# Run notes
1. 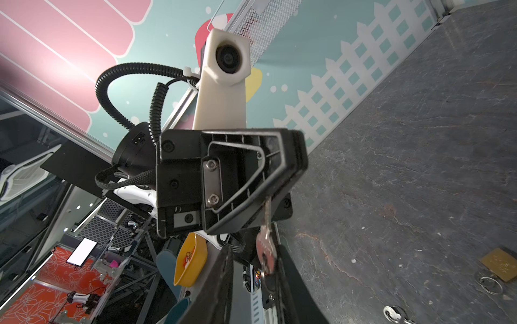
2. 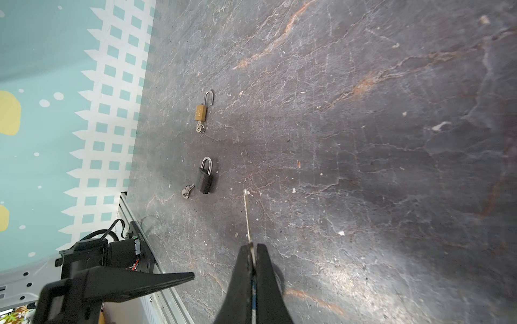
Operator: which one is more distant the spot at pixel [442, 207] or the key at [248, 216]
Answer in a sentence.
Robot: Between the spot at pixel [442, 207] and the key at [248, 216], the one lying at greater depth is the key at [248, 216].
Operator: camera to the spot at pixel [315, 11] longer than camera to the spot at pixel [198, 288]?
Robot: No
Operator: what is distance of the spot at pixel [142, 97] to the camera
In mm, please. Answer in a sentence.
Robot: The spot at pixel [142, 97] appears at a camera distance of 605 millimetres.
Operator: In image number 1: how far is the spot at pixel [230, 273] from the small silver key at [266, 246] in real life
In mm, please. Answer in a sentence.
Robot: The spot at pixel [230, 273] lies at a distance from the small silver key at [266, 246] of about 22 millimetres.
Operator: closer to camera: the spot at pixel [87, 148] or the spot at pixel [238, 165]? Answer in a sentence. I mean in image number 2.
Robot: From the camera's viewpoint, the closer of the spot at pixel [87, 148] and the spot at pixel [238, 165] is the spot at pixel [238, 165].
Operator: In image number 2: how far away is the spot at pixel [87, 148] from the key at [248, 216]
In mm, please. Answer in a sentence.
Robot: The 3D distance between the key at [248, 216] and the spot at pixel [87, 148] comes to 675 millimetres.
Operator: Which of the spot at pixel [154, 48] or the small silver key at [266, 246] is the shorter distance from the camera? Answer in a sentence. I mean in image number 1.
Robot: Of the spot at pixel [154, 48] and the small silver key at [266, 246], the shallower in depth is the small silver key at [266, 246].
